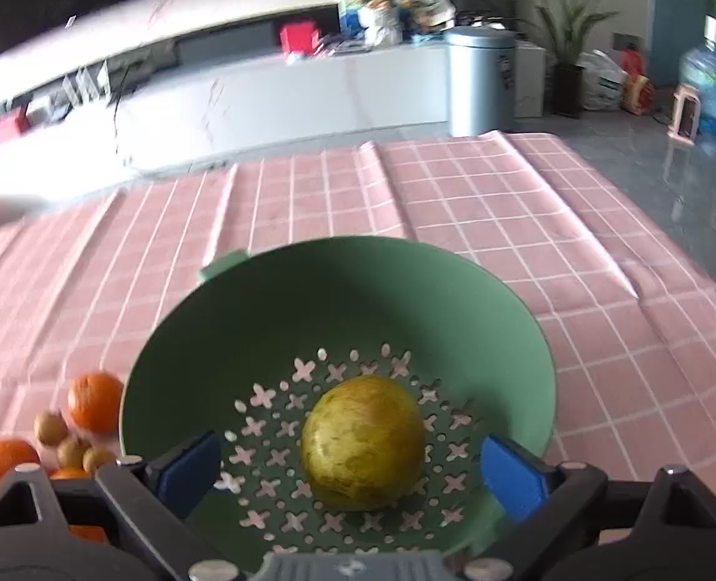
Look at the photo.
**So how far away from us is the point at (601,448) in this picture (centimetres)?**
It's roughly 23.6 centimetres from the lens.

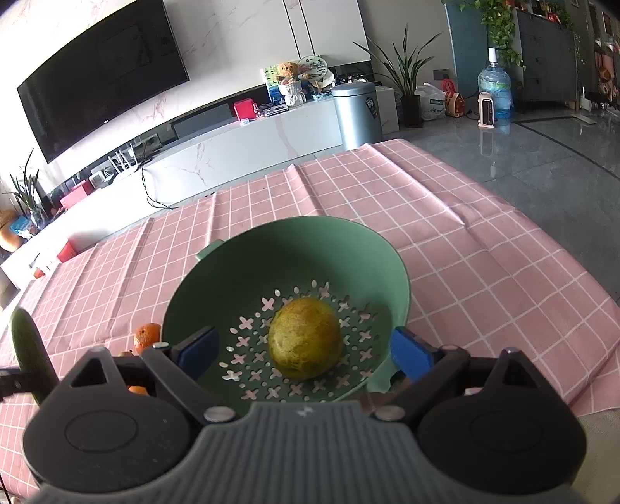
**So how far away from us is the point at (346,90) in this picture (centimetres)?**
It's roughly 134.4 centimetres from the lens.

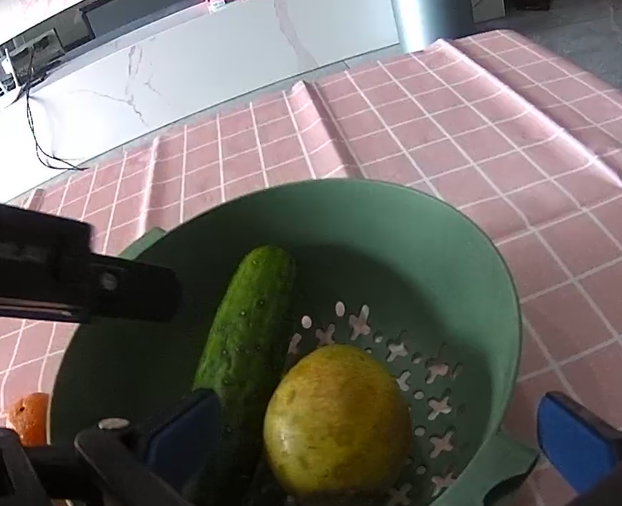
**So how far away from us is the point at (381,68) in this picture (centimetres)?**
It's roughly 56.9 centimetres from the lens.

